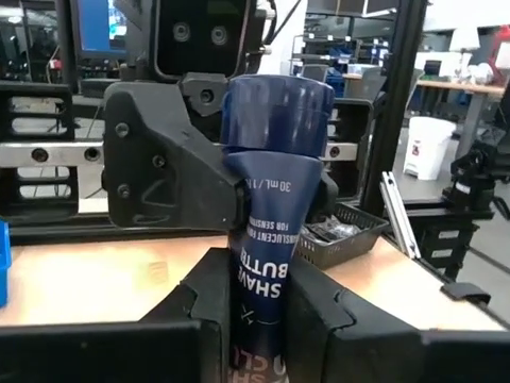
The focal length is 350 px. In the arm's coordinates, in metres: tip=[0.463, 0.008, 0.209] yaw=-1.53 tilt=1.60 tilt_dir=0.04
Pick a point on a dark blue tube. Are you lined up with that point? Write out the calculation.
Dark blue tube: pixel (265, 255)
Spot straight below the gripper: below the image
Error right in the image ≈ 0.002 m
Error up in the image ≈ -0.020 m (as if seen from straight overhead; perspective puts the point's pixel above the landing spot)
Image right, in the arm's axes = (cos(yaw), sin(yaw)) = (cos(-1.53), sin(-1.53)) = (0.041, -0.999)
Image up, in the arm's axes = (-sin(yaw), cos(yaw)) = (0.999, 0.041)
Move = error right · image right + error up · image up = 0.002 · (0.041, -0.999) + (-0.020) · (0.999, 0.041) = (-0.020, -0.003) m
Goal = tip + move = (0.463, 0.008) + (-0.020, -0.003) = (0.443, 0.005) m
Distance to move = √((-0.020)² + (-0.003)²) = 0.02022 m
Lined up (within 0.02 m)? 0.02022 ≥ 0.02, so no
